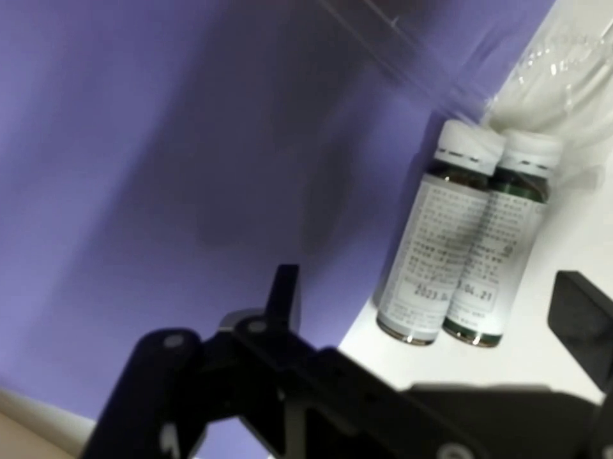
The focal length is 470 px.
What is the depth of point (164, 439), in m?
0.080
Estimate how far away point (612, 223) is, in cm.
19.6
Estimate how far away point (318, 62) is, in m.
0.162
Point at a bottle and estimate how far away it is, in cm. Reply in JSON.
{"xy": [453, 192], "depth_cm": 16.5}
